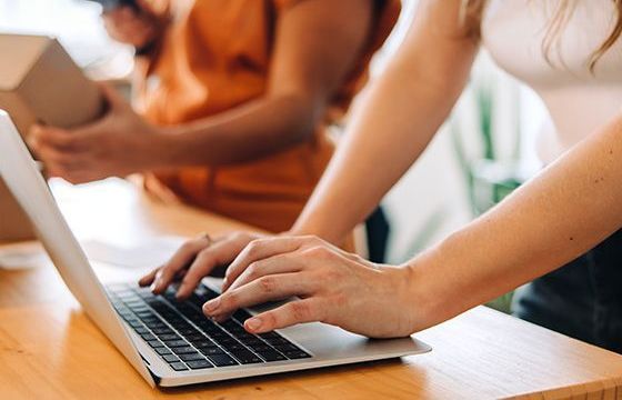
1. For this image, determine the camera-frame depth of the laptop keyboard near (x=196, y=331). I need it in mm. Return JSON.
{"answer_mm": 1266}
